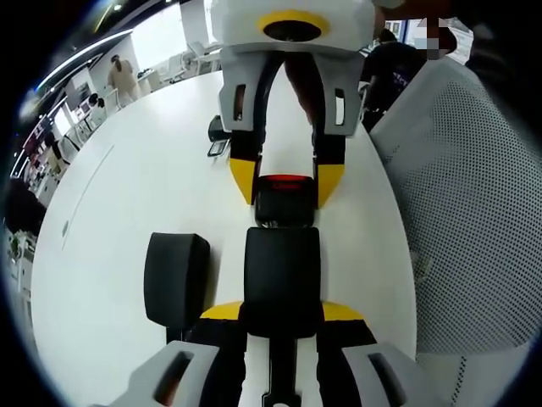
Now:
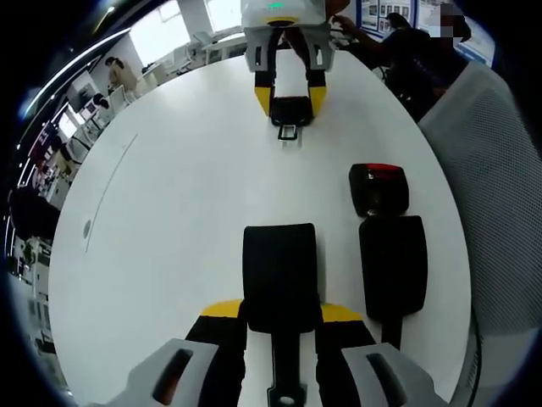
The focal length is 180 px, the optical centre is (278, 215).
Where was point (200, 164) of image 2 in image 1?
[157, 173]
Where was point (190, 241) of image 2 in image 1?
[137, 237]
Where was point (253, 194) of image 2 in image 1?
[187, 201]
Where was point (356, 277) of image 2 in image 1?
hidden
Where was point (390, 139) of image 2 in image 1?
hidden
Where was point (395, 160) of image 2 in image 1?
hidden
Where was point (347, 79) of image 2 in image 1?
hidden
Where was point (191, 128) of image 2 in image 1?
[160, 140]
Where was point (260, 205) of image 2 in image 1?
[190, 211]
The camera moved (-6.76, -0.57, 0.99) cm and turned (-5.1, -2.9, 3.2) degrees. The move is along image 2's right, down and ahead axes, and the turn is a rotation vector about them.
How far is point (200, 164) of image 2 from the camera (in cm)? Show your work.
Same point in image 1: (157, 173)
Lens distortion: too large to triangulate
Depth ~ 20.1 cm
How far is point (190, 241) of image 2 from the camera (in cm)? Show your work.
Same point in image 1: (137, 237)
Lens distortion: too large to triangulate
Depth ~ 16.0 cm
